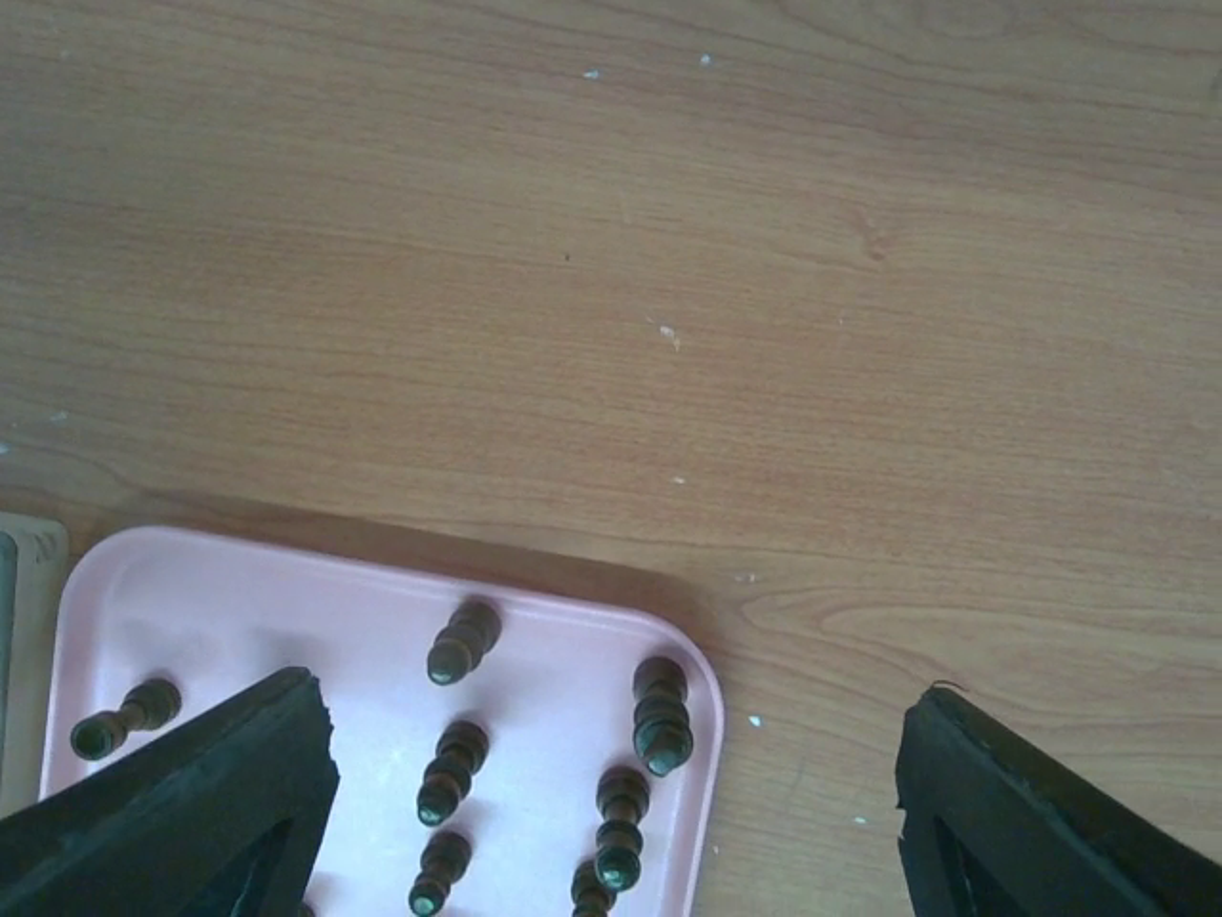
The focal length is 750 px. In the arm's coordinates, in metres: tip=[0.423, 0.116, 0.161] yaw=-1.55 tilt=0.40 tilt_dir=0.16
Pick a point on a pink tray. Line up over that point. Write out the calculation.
Pink tray: pixel (210, 612)
Where the gripper would land: (651, 539)
Error right in the image ≈ -0.149 m
Error up in the image ≈ -0.027 m
Image right, in the arm's axes = (cos(yaw), sin(yaw)) = (cos(-1.55), sin(-1.55)) = (0.021, -1.000)
Image up, in the arm's axes = (-sin(yaw), cos(yaw)) = (1.000, 0.021)
Move = error right * image right + error up * image up = -0.149 * (0.021, -1.000) + (-0.027) * (1.000, 0.021) = (-0.030, 0.148) m
Target = tip + move = (0.423, 0.116) + (-0.030, 0.148) = (0.393, 0.264) m
Length of the move = sqrt((-0.030)^2 + 0.148^2) = 0.151 m
Already lined up (within 0.02 m)? 0.151 >= 0.02, so no
